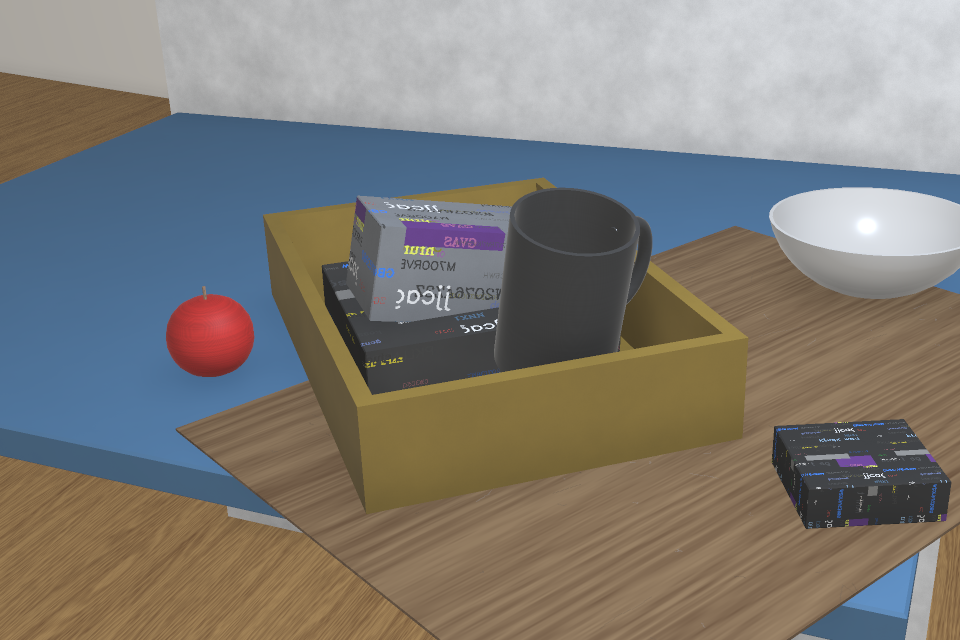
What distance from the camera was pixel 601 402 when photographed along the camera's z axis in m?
0.772

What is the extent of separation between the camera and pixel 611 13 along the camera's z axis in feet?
4.648

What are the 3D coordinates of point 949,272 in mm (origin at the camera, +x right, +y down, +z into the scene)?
(383, -39, 989)

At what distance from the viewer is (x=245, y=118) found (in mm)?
1674

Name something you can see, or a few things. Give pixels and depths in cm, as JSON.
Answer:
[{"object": "box", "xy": [859, 474], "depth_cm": 71.8}]

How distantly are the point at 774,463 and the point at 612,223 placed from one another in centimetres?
18.7

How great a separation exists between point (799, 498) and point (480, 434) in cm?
19.6

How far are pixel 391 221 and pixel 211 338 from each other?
16.9cm

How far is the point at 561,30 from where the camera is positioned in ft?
4.753

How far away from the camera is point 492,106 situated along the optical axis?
152.3 centimetres

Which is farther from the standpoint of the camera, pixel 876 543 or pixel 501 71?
pixel 501 71

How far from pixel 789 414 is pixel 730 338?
0.096 meters

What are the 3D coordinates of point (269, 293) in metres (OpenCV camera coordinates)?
(-0.189, -0.024, 1.090)

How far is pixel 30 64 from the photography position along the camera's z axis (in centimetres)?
519.3

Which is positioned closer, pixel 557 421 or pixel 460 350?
pixel 557 421

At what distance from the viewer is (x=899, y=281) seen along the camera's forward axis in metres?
0.977

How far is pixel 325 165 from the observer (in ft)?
4.764

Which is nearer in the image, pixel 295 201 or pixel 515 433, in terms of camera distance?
pixel 515 433
